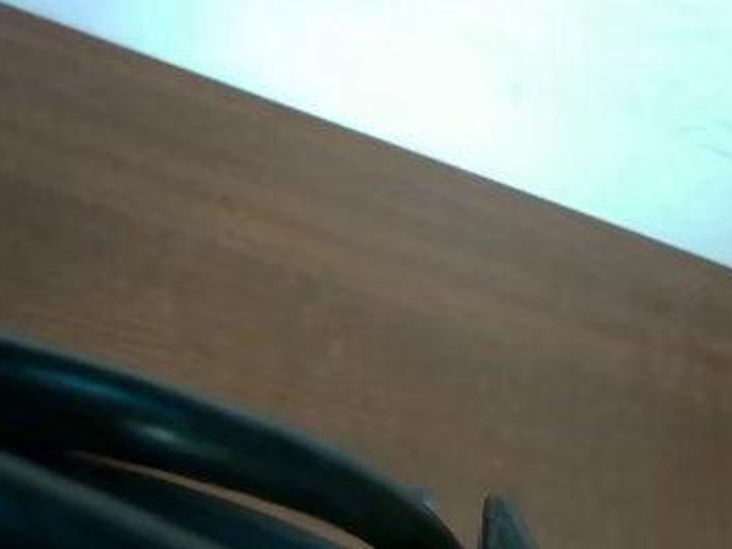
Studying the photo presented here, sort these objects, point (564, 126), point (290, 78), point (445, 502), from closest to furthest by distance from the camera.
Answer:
point (445, 502)
point (564, 126)
point (290, 78)

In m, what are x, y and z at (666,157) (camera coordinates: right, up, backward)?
(0.236, 0.093, -0.506)

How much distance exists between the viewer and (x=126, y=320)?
46.0 centimetres

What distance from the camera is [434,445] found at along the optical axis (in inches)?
17.53

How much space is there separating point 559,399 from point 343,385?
0.158 m

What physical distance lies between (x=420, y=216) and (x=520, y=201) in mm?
95

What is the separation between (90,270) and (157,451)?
434 mm

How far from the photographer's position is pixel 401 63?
0.515 metres

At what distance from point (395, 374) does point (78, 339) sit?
0.200 m

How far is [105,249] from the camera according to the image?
1.590 ft

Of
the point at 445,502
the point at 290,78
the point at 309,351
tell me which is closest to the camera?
the point at 445,502

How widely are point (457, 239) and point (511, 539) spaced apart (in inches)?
18.61

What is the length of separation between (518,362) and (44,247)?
1.086 feet

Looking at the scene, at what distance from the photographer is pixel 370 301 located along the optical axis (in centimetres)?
49.6

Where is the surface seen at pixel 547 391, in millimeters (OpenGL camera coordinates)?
(133, -86, -481)

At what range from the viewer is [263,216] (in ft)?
1.711

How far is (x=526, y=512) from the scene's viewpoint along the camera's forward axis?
1.409 ft

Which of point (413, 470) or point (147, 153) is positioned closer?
point (413, 470)

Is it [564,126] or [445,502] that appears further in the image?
[564,126]

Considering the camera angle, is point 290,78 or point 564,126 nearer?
point 564,126

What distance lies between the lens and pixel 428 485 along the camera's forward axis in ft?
1.411

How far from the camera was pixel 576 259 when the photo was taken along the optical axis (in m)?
0.552

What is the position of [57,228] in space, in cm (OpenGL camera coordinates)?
(-20.3, 3.0, -48.7)
